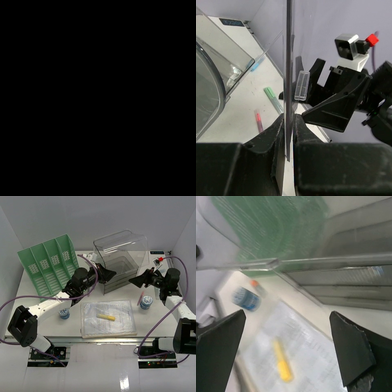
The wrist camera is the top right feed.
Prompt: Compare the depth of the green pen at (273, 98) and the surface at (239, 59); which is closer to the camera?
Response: the surface at (239, 59)

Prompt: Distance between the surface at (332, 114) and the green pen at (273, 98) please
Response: 34.4 centimeters

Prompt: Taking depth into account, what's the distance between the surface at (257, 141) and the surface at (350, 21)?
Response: 59.7 centimeters

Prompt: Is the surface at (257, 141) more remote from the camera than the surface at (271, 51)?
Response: no

